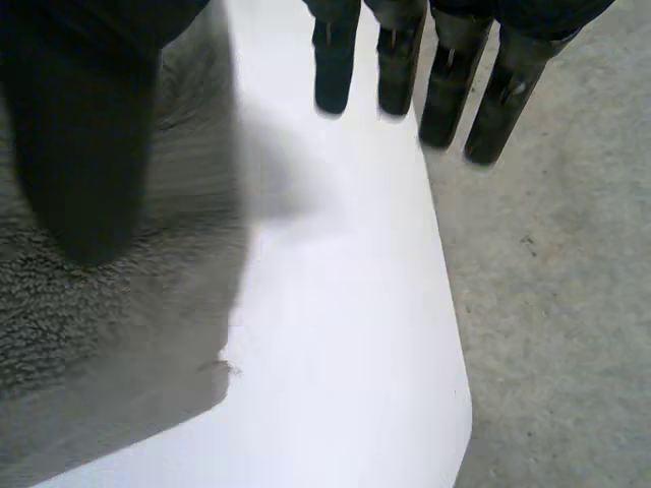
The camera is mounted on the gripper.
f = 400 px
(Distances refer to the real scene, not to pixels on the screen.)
range pixel (628, 301) to pixel (504, 367) = 16.8 cm
Distance (pixel (534, 286), pixel (481, 72)) = 27.7 cm
distance pixel (416, 188) to pixel (588, 197) = 19.7 cm
camera-to-pixel (534, 286) distance = 50.4 cm
